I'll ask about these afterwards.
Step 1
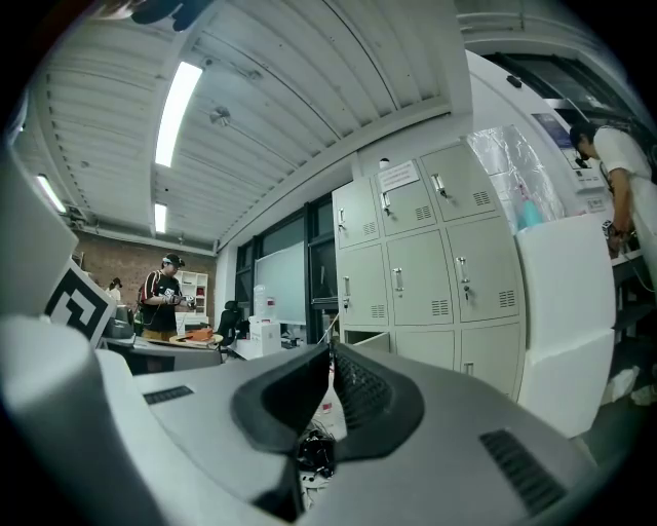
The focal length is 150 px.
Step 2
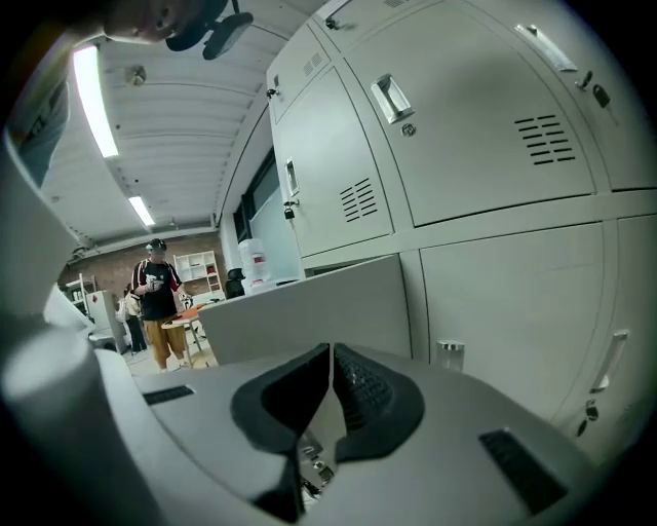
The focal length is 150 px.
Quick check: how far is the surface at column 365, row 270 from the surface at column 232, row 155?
285.6 centimeters
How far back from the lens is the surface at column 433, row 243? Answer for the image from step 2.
18.3 centimeters
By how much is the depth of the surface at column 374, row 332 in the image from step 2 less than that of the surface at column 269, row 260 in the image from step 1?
267.2 centimeters
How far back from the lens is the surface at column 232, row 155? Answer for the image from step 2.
185.6 centimeters
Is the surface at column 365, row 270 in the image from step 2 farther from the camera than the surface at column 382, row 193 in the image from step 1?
no
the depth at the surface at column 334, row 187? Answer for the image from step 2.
28.3 centimeters
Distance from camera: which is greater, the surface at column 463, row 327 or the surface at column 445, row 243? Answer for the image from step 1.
the surface at column 445, row 243
